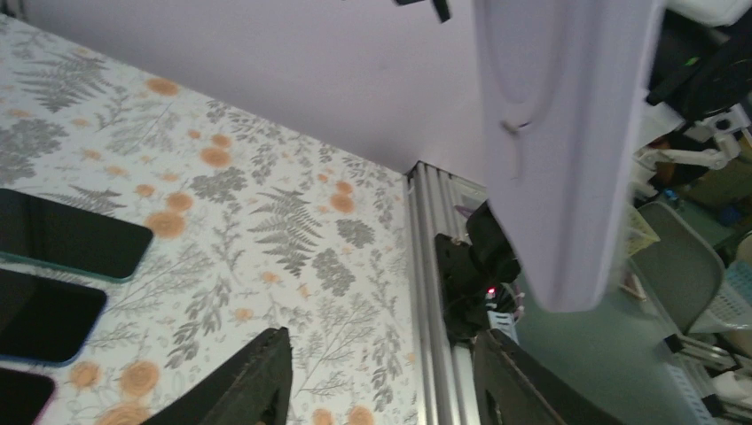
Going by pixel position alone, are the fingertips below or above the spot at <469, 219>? below
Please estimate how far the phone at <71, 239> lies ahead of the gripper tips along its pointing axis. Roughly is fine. 10 in
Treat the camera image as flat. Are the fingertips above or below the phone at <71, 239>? below
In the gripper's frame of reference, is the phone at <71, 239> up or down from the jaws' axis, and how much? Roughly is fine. down 4 in
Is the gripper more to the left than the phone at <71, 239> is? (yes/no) no
